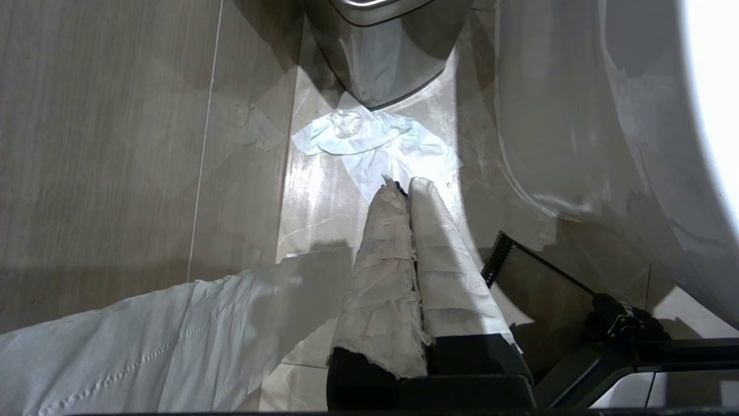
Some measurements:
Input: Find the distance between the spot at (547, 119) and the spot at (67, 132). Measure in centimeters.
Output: Around 48.9 centimeters, point to point.
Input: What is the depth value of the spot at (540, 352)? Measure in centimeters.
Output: Roughly 60.5 centimeters from the viewpoint.
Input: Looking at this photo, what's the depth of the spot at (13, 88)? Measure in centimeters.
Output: About 16.2 centimeters.
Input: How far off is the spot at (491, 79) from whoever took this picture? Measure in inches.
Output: Its depth is about 24.7 inches.
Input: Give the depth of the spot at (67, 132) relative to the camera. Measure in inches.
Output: I'd estimate 7.5 inches.
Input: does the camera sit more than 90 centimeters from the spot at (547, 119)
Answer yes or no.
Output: No.
